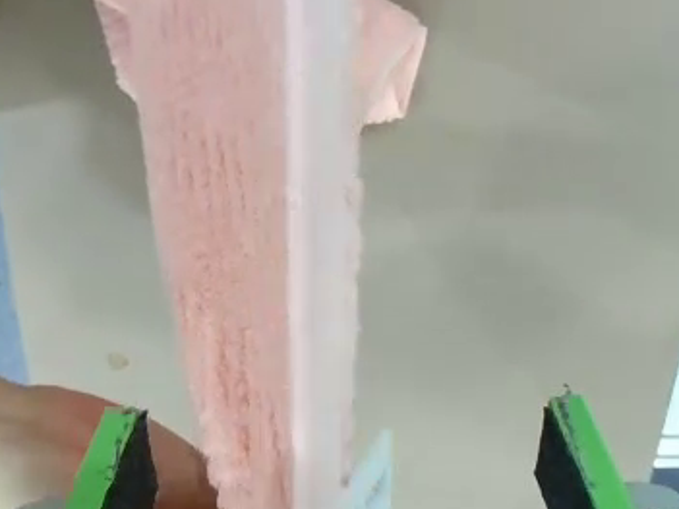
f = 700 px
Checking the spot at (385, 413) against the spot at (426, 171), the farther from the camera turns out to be the spot at (385, 413).
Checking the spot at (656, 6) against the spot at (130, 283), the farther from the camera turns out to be the spot at (130, 283).
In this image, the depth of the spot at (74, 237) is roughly 57.7 cm.
